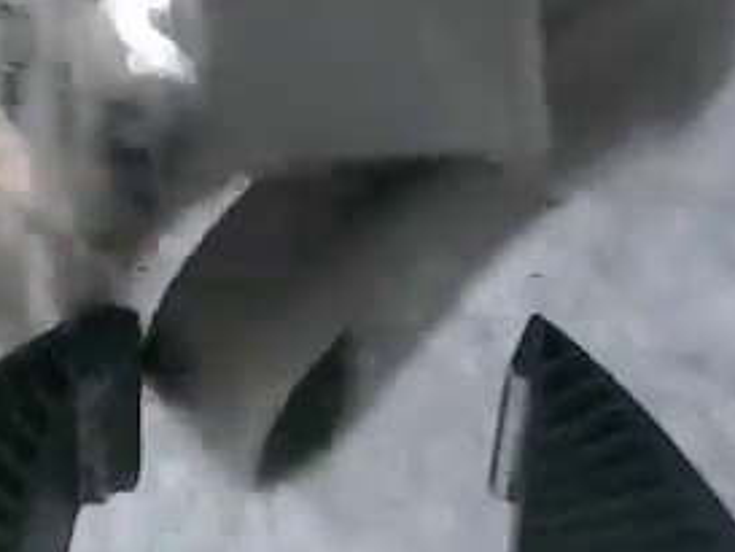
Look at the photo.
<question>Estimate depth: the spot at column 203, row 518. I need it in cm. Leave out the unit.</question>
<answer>18.1</answer>
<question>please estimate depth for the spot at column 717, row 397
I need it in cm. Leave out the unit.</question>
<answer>16.6</answer>
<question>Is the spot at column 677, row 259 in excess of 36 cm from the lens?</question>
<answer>No.</answer>
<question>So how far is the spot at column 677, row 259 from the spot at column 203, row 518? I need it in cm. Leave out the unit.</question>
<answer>7.6</answer>
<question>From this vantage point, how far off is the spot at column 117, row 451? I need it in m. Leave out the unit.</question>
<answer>0.127</answer>
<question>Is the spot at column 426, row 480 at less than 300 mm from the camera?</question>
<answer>Yes.</answer>
